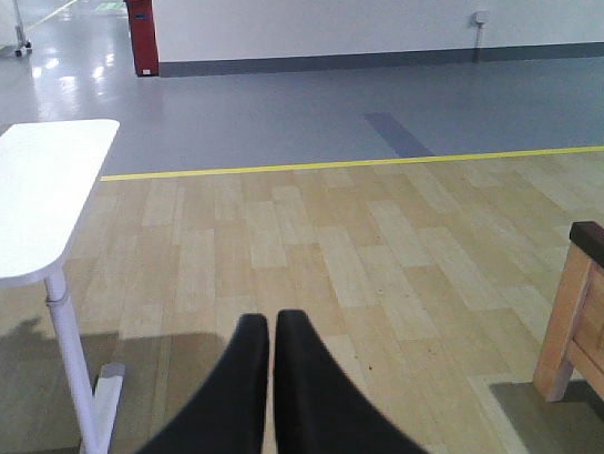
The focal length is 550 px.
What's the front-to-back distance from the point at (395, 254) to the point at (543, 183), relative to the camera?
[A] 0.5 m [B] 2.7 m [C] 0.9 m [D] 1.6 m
A
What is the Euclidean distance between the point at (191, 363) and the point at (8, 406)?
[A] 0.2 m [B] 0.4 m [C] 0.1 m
B
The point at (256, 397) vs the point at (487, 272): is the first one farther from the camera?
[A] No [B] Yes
A
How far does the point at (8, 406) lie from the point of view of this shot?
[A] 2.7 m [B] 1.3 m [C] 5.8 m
B
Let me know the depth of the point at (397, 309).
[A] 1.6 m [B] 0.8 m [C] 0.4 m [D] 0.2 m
A
